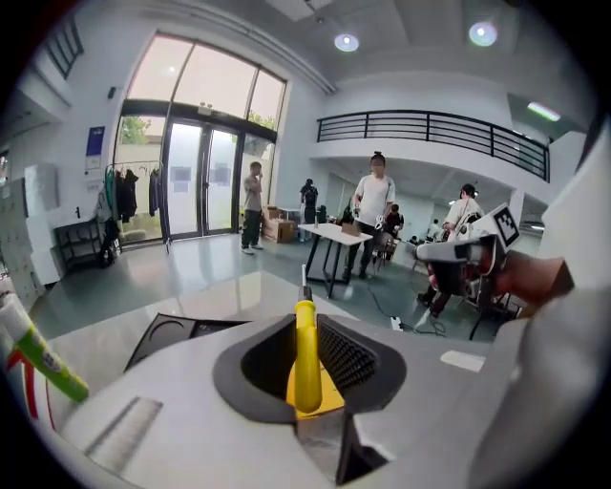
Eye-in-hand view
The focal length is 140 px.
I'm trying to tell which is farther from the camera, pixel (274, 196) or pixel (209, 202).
pixel (274, 196)
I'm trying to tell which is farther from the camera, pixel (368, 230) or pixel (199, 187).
pixel (199, 187)
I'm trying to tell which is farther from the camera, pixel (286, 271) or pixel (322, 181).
pixel (322, 181)
